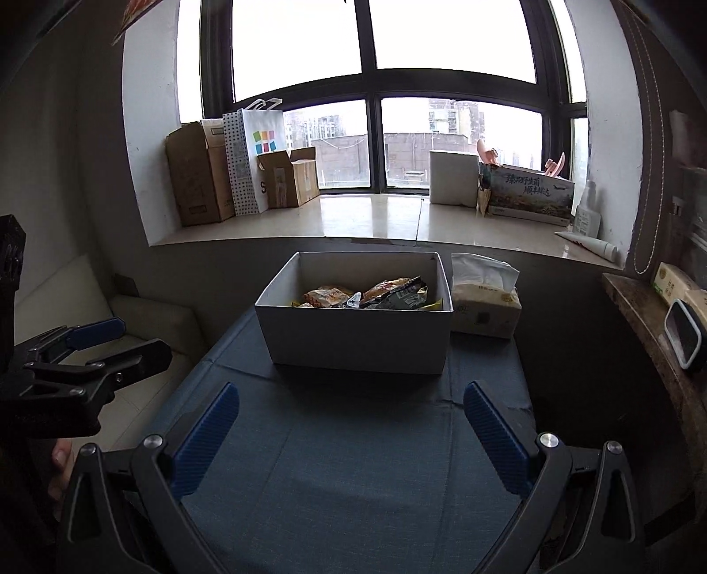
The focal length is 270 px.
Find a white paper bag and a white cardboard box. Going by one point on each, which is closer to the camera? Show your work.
White paper bag: pixel (254, 130), depth ≈ 78.0 cm
White cardboard box: pixel (352, 339), depth ≈ 39.3 cm
Depths: 39.3 < 78.0
Closer: white cardboard box
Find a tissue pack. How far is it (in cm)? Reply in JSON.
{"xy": [484, 296], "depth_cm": 43.9}
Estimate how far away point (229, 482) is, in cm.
26.8
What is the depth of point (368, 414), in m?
0.356
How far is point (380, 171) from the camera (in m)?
0.988
